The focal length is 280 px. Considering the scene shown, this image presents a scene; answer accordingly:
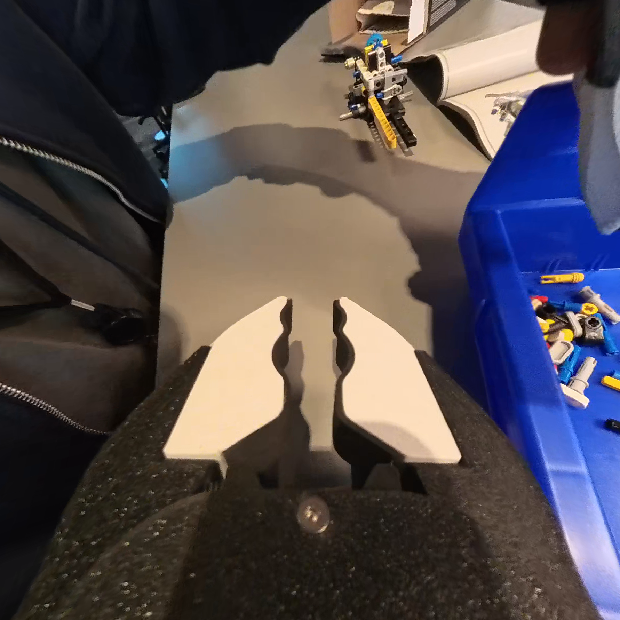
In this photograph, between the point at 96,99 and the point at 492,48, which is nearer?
the point at 96,99

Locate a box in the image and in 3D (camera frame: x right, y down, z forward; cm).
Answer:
(435, 7), at (18.7, -44.9, 43.2)

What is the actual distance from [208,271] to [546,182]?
9.43 inches

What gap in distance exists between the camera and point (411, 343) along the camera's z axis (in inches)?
6.92

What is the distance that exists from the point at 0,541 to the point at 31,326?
0.108 meters

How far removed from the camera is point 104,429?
182mm

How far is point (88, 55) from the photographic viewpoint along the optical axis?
21.3cm

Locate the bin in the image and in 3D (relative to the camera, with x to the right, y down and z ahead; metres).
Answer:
(515, 310), at (0.088, 0.001, 0.118)

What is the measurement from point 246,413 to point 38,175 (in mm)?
229

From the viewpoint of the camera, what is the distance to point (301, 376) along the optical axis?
17.9cm

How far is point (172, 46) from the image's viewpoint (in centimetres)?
22.1

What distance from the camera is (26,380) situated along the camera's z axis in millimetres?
147

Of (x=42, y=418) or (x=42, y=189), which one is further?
(x=42, y=189)

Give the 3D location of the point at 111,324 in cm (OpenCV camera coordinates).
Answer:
(-13.6, 1.1, 19.4)

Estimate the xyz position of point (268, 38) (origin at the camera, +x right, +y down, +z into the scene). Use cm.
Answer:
(-3.2, -20.8, 22.4)

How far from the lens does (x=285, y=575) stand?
4.1cm

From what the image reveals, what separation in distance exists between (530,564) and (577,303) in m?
0.166

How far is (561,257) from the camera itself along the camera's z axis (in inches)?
6.67

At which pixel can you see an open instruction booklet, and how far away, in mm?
[478, 76], 303 mm

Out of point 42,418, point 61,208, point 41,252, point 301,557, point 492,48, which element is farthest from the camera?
point 492,48
